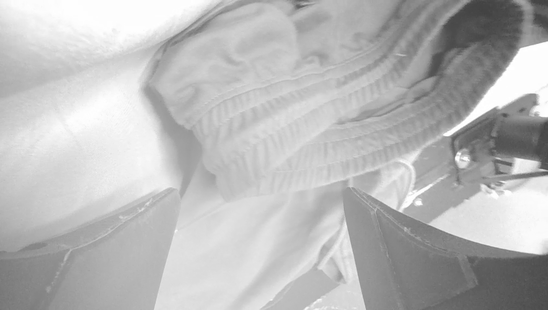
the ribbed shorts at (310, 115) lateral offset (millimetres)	32 right
